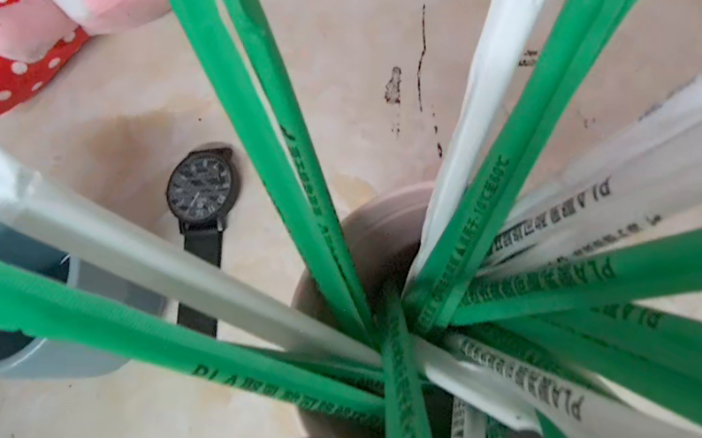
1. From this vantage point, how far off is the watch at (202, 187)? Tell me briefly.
It's roughly 346 millimetres from the lens.
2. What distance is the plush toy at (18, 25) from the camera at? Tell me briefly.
The depth is 326 millimetres.
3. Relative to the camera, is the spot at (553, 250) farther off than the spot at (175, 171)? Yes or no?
No
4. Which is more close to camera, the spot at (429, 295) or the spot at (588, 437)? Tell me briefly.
That's the spot at (588, 437).
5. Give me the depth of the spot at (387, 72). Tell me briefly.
Looks like 341 millimetres.
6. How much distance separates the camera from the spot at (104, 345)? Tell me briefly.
The camera is 143 millimetres from the spot at (104, 345).
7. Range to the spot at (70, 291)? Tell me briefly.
136 millimetres.
